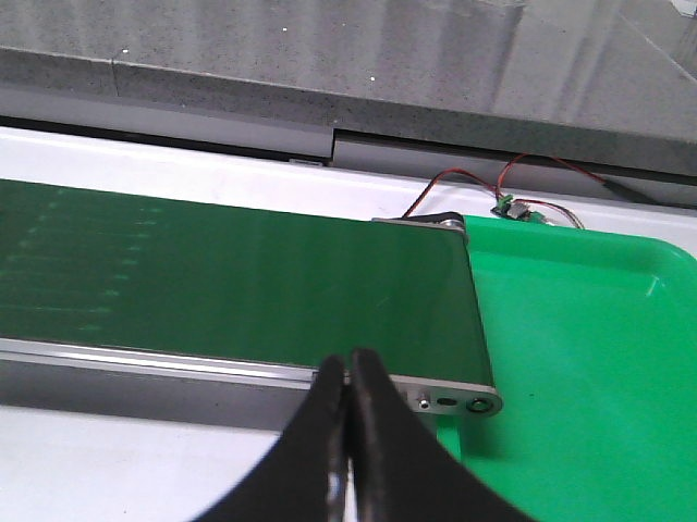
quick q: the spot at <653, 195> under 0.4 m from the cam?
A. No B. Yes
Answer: A.
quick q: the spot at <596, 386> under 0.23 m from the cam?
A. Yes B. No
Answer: B.
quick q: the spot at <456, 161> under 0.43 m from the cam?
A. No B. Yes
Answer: A.
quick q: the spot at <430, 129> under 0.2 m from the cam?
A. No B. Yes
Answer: A.
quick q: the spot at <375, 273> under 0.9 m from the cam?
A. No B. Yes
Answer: B.
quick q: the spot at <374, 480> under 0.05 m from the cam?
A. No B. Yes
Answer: A.
